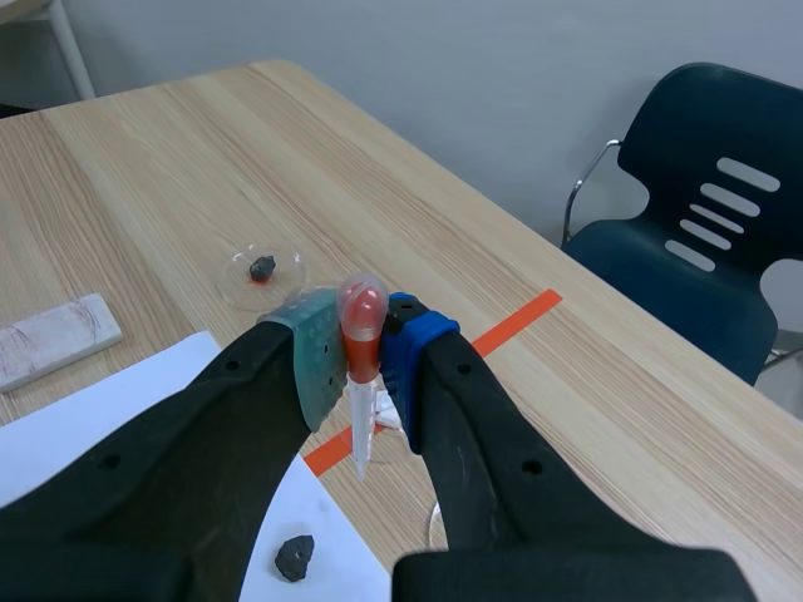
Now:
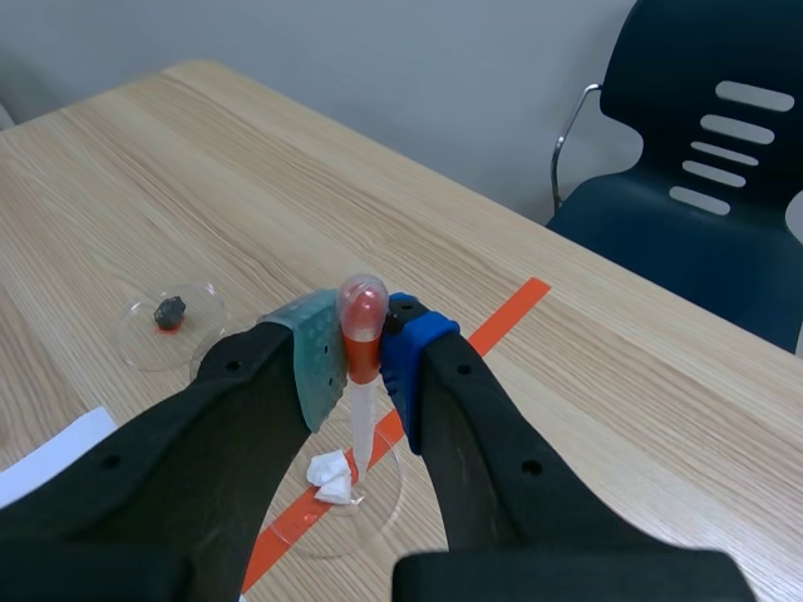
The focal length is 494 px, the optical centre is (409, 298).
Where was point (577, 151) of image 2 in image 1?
[592, 194]
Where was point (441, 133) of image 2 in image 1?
[472, 158]
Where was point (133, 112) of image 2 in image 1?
[226, 98]
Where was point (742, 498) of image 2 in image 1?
[685, 469]
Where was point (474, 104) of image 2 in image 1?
[508, 138]
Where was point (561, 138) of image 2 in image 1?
[580, 181]
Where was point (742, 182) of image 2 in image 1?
[728, 246]
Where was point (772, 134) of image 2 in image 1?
[758, 209]
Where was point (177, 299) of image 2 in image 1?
[271, 258]
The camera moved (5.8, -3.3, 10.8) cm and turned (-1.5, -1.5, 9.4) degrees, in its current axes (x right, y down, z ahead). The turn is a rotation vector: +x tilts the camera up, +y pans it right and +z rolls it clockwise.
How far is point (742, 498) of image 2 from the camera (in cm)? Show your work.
Match in image 1: (685, 469)
Lens distortion: small
Corrected for the turn = (685, 469) rotated by (1.5, 1.5, -9.4) degrees = (724, 409)
Disparity in y = 409 - 498 = -89 px
Pixels from centre = 409 - 298 = 111 px
Depth = (focal length × move down - pixels from centre × move ahead) / disparity = (494 × (-3.3) - 111 × 10.8) / (-89) = (-1630.2 - 1198.8) / (-89) = -2829 / (-89) = 31.8 cm
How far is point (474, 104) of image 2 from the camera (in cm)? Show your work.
Match in image 1: (508, 138)
Lens distortion: small
Corrected for the turn = (508, 138) rotated by (1.5, 1.5, -9.4) degrees = (493, 107)
Disparity in x = 493 - 474 = 19 px
Pixels from centre = 493 - 409 = 84 px
Depth = (focal length × move right - pixels from centre × move ahead) / disparity = (494 × 5.8 - 84 × 10.8) / 19 = (2865.2 - 907.2) / 19 = 1958 / 19 = 103.1 cm
